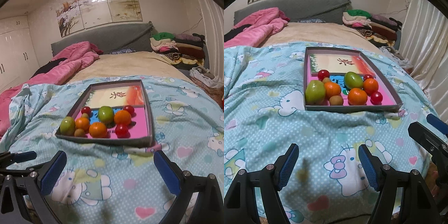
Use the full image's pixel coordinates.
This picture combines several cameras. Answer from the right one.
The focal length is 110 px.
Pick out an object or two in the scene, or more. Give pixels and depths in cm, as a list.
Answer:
- blue cartoon-print sheet (266,110): 16.1 cm
- orange (332,89): 20.9 cm
- red cherry tomato (376,97): 23.2 cm
- small brown fruit (336,100): 20.2 cm
- printed card (340,62): 32.6 cm
- shallow grey box (349,108): 19.0 cm

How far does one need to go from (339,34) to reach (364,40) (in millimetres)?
219

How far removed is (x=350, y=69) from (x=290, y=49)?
27.6cm

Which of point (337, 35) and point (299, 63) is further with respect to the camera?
point (337, 35)

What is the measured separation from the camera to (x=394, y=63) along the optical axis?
19.15 inches

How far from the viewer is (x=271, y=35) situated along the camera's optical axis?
572mm

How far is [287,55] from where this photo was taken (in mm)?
323

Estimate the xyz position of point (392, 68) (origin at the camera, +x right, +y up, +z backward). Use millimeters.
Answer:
(280, 216, -437)

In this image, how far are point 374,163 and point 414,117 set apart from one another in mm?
271

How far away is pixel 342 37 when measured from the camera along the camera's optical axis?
64.9cm

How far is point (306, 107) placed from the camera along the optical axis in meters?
0.17

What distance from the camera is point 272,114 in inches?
6.38

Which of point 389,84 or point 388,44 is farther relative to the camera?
point 388,44

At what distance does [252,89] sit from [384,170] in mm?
295

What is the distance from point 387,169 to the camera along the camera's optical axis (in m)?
0.07

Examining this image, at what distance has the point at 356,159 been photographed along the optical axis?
0.17 m

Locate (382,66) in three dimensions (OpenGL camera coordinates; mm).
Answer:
(212, 204, -416)
